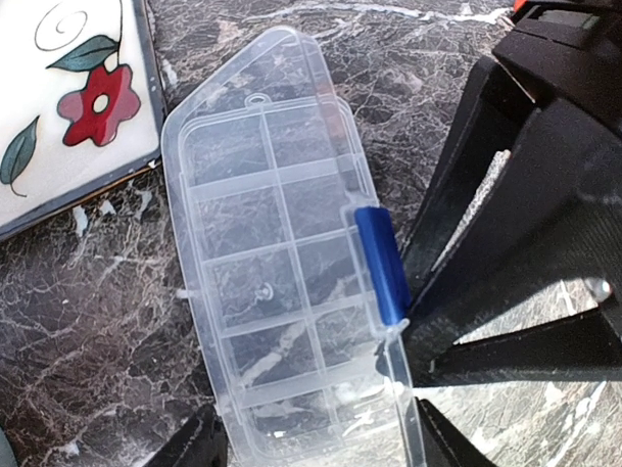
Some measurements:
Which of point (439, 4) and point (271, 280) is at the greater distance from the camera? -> point (439, 4)
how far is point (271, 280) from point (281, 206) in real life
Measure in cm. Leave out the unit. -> 2.8
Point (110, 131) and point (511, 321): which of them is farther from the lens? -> point (511, 321)
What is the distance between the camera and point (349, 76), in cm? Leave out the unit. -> 14.7
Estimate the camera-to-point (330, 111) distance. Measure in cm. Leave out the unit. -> 14.1
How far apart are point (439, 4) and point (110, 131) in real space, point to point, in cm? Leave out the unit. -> 18.2
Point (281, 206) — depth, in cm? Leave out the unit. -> 13.3
